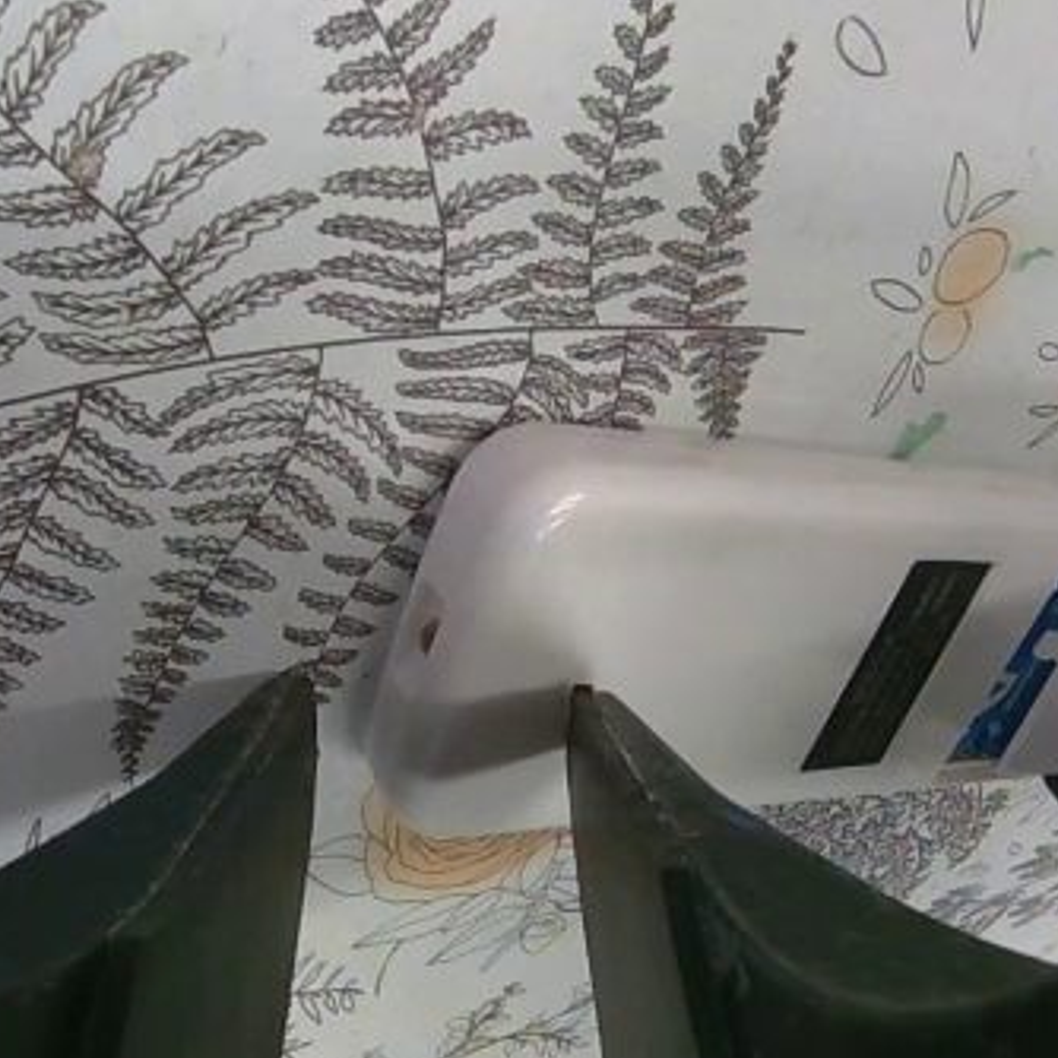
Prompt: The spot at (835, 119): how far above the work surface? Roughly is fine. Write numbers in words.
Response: zero centimetres

